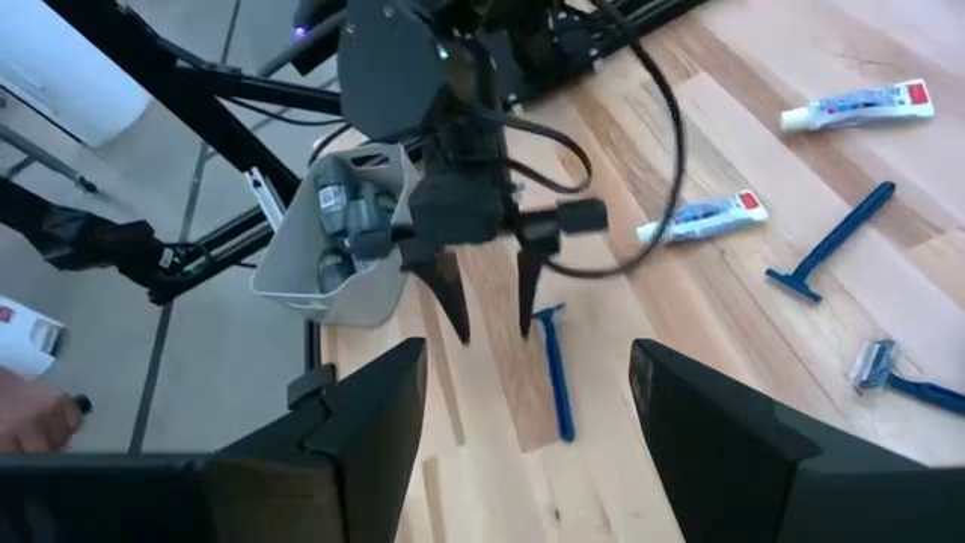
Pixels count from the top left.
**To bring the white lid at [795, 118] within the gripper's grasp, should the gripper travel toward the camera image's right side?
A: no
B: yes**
B

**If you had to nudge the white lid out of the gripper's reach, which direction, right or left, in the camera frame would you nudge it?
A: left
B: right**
B

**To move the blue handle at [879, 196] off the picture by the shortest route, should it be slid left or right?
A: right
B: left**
A

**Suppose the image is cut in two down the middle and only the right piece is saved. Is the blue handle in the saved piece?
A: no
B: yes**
B

